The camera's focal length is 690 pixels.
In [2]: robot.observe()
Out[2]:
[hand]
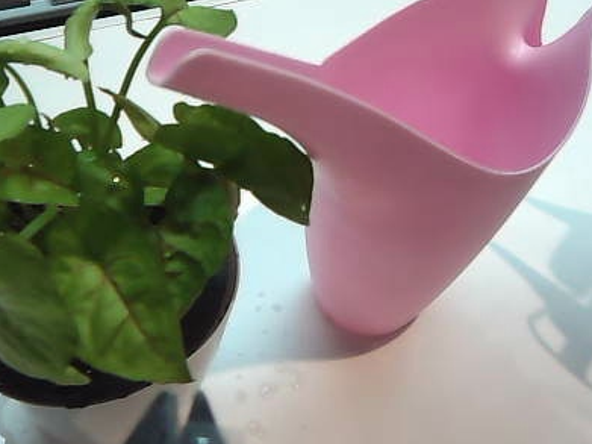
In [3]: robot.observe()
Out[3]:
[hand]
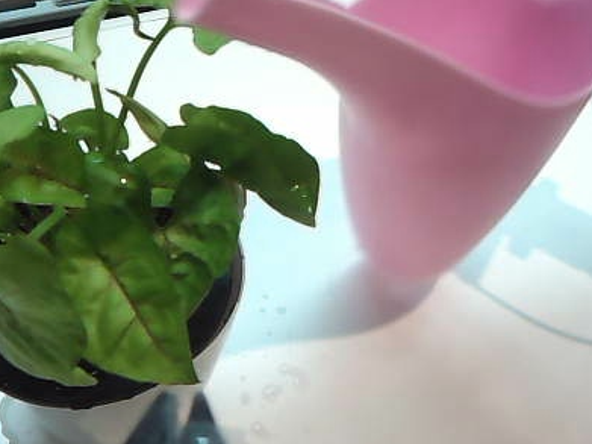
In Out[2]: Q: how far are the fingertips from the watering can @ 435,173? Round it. 22 centimeters.
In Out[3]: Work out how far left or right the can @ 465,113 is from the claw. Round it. Right 11 centimeters.
